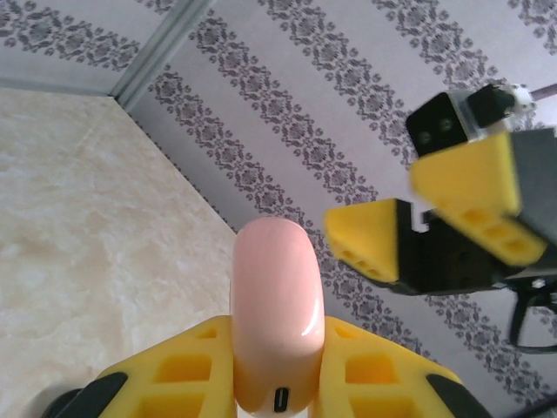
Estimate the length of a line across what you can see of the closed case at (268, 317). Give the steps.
Actual span ≈ 2.0 cm
Opposite edges: (231, 317), (325, 317)
Apparent span = 325 − 231 = 94 px
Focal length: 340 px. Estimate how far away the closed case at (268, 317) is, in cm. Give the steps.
Distance from the camera = focal length × actual span / apparent span = 340 × 2.0 / 94 = 7.2 cm
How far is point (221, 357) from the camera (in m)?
0.068
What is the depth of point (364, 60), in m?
0.588
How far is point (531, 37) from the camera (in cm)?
52.6
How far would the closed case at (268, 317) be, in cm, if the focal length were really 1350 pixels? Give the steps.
Distance from the camera = focal length × actual span / apparent span = 1350 × 2.0 / 94 = 28.7 cm
